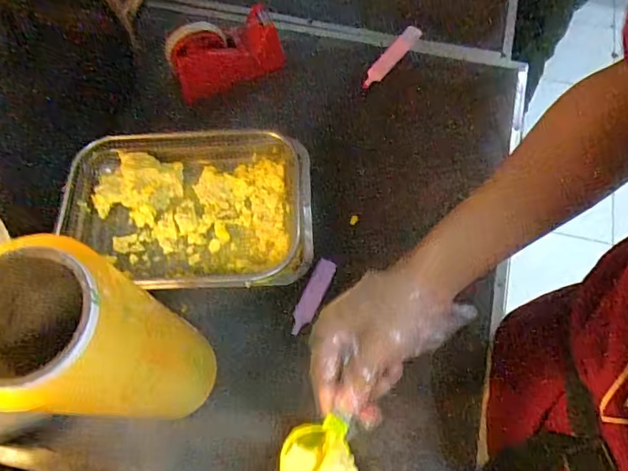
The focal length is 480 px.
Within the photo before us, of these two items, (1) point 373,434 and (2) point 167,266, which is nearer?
(1) point 373,434

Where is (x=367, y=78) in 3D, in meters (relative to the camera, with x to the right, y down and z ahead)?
(0.081, -0.238, 0.734)

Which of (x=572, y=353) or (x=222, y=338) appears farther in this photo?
(x=222, y=338)

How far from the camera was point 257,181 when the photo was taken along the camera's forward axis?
655mm

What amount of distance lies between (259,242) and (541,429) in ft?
1.214

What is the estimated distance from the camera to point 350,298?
0.388 metres

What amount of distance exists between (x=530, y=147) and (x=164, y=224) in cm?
45.3

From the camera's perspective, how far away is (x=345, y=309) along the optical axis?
1.278ft

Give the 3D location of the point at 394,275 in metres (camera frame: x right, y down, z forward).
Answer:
(0.062, 0.030, 0.370)

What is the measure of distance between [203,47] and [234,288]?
344 mm

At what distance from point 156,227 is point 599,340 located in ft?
1.691

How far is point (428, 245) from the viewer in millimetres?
370

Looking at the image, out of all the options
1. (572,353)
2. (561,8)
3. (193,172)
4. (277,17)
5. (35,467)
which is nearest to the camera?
(572,353)

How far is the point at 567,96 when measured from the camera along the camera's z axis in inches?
15.61

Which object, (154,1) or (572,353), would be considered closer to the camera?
(572,353)

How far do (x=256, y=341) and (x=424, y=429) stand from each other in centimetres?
21.7

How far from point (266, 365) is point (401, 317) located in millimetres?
262

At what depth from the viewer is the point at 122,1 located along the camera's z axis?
0.756 metres

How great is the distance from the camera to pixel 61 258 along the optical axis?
0.305m

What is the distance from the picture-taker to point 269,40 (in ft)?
2.316

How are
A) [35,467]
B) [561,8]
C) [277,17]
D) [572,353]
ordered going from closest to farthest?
[572,353] → [35,467] → [277,17] → [561,8]

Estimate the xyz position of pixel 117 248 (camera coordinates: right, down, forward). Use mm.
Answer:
(-254, 17, 626)

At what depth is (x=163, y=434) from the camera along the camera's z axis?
1.837 ft
